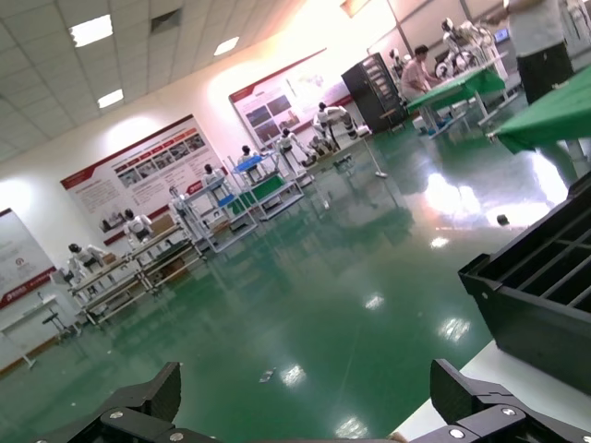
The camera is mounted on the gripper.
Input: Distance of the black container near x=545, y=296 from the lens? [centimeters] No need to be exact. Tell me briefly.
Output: I'd estimate 49 cm.
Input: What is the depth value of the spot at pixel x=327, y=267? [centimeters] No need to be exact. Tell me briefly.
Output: Looks like 340 cm.
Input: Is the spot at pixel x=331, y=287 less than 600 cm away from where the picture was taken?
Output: Yes.
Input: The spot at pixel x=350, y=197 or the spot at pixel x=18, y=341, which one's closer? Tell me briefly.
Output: Should be the spot at pixel x=350, y=197.
